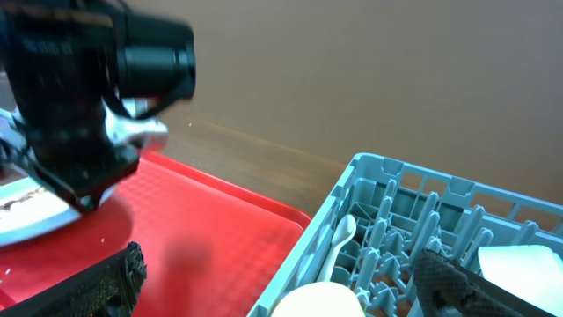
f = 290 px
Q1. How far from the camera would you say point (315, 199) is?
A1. roughly 19.3 in

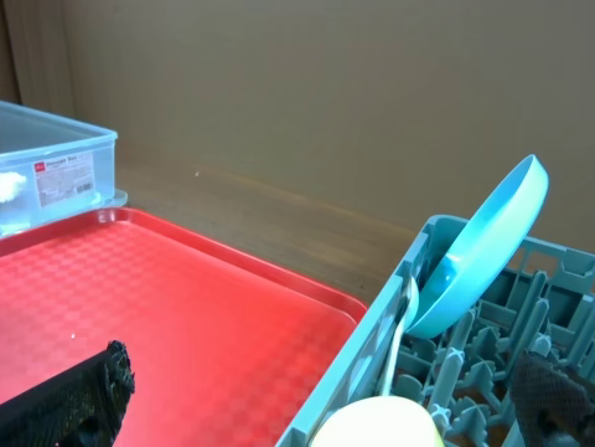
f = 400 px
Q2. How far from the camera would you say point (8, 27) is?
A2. roughly 31.4 in

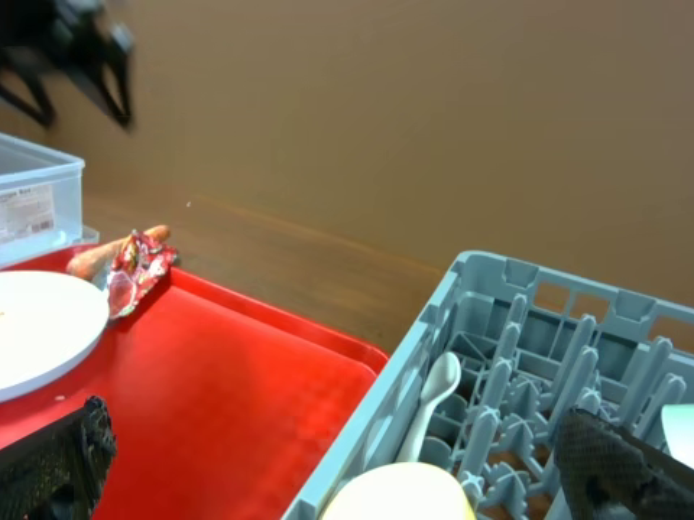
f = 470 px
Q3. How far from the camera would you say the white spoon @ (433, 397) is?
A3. roughly 13.5 in

